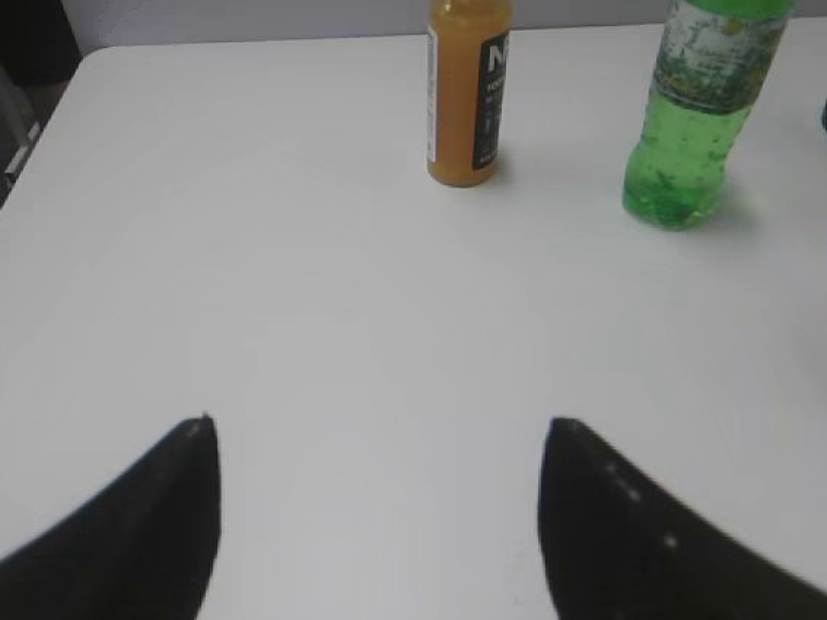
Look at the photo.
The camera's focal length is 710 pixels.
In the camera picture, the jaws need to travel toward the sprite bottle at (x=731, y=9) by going up.
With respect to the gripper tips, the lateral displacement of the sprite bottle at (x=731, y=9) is 17 centimetres right.
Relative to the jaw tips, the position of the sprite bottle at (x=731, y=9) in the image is higher.
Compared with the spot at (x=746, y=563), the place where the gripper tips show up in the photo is higher.
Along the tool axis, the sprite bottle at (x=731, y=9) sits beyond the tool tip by 27 centimetres.
